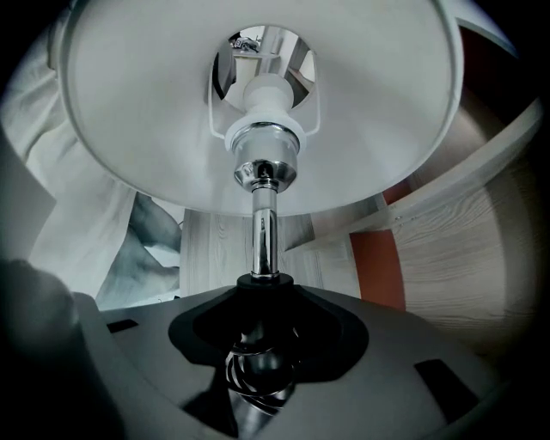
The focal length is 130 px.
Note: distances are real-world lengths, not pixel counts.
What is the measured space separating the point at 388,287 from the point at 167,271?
1.41 m

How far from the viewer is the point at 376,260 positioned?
17.1 cm

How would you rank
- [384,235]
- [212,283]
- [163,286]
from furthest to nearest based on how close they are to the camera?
[163,286], [212,283], [384,235]

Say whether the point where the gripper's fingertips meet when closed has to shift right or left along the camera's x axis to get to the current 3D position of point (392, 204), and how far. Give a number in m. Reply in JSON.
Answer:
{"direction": "right", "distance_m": 0.130}

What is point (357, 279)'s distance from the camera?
0.499ft

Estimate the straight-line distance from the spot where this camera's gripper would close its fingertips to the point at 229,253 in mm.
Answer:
301

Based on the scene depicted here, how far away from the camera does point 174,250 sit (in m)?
0.92

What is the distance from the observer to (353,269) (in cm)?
15.9

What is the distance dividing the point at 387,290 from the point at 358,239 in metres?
0.10

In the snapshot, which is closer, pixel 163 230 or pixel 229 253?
pixel 229 253

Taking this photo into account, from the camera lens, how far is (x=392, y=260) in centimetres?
18.1

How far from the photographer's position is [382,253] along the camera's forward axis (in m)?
0.18

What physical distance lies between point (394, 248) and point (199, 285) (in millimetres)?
477

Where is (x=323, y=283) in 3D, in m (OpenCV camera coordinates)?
(0.166, 0.220, 0.402)

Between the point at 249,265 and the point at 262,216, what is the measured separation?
33.1 centimetres

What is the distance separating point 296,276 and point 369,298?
10.73 inches

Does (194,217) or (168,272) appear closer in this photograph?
(194,217)

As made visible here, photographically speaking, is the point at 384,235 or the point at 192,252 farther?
the point at 192,252

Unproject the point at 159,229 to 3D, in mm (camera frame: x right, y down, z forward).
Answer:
(-933, 90, 844)

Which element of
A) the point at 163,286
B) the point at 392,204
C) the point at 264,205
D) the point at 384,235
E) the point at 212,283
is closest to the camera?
the point at 264,205

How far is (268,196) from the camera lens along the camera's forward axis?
8.9cm

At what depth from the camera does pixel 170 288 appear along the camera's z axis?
864 mm

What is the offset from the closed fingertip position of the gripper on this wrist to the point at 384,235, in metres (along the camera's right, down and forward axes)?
(0.209, -0.021, 0.091)

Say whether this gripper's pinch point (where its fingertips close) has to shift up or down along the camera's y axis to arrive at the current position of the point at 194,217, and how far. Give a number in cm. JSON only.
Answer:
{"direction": "up", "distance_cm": 5.6}

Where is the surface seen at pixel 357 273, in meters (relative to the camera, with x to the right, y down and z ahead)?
(0.114, 0.076, 0.154)

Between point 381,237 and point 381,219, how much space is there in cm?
10.2

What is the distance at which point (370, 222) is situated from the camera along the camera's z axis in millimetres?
138
